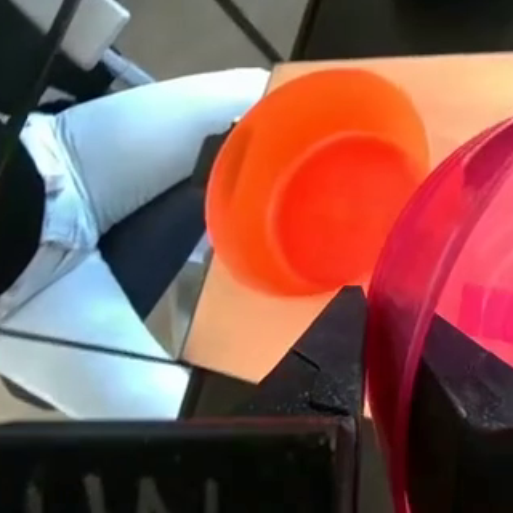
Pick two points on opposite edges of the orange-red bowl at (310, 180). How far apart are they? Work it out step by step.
Actual size ~ 12.0 cm
Opposite edges: (250, 287), (375, 74)
Size in pixels = sqrt((375 - 250)**2 + (287 - 74)**2) = 247 px
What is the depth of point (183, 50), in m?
1.662
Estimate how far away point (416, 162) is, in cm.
26.7
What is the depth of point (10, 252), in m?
0.652
